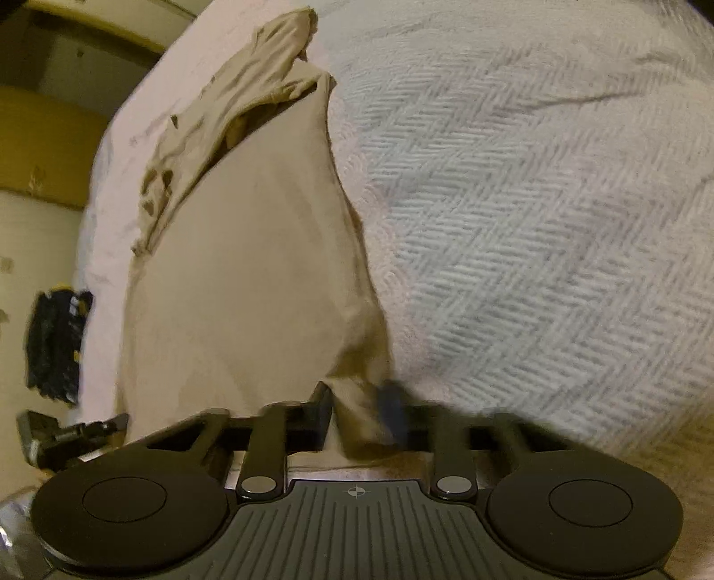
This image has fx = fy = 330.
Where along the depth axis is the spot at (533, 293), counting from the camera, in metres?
The camera is 0.122 m from the spot at (533, 293).
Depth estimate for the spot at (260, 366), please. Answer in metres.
Its depth is about 0.223 m.
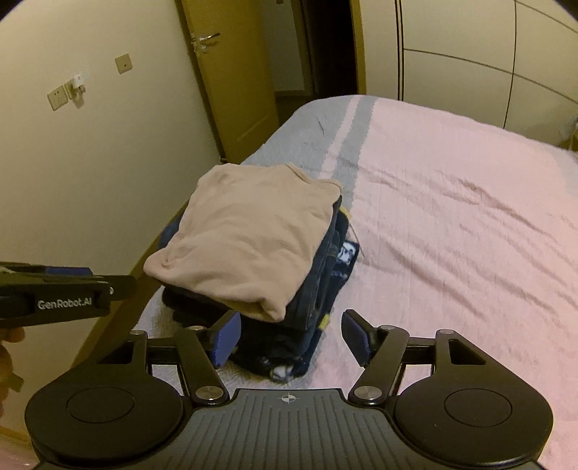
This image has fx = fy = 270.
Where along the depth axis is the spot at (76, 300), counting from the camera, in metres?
The camera is 0.117 m from the spot at (76, 300).
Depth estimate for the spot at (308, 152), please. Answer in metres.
Its depth is about 0.775 m.
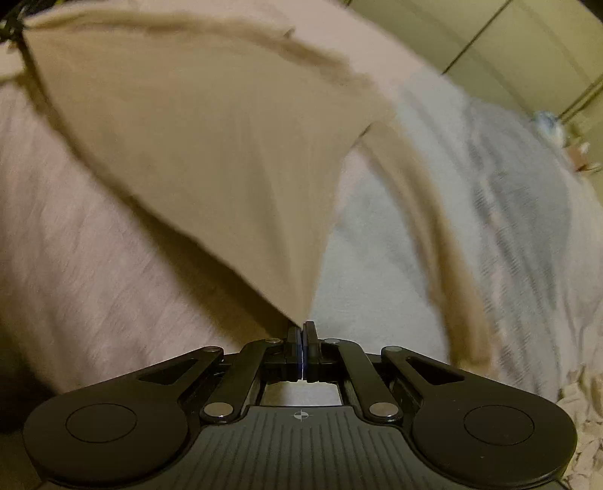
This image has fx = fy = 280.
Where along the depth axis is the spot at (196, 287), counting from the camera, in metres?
The camera is 0.187 m from the spot at (196, 287).
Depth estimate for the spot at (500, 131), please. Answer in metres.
Its depth is about 0.613 m.
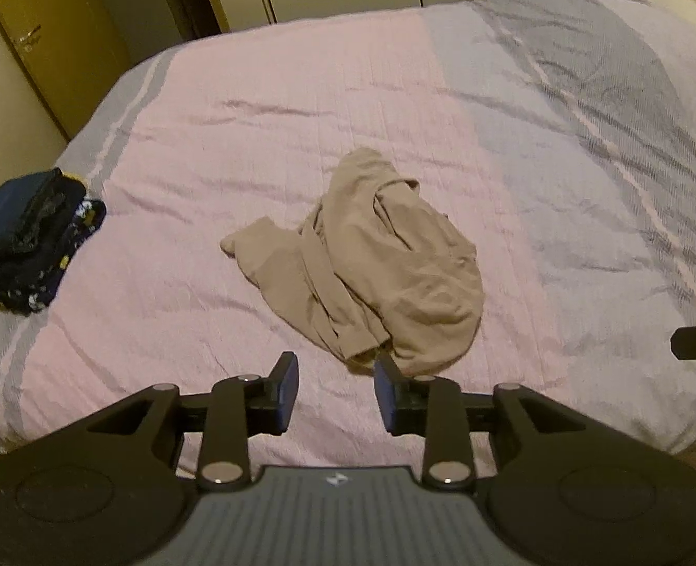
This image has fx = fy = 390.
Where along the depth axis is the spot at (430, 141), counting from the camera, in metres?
The camera is 0.698 m from the spot at (430, 141).
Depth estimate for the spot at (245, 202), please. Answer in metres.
Its depth is about 0.688 m.
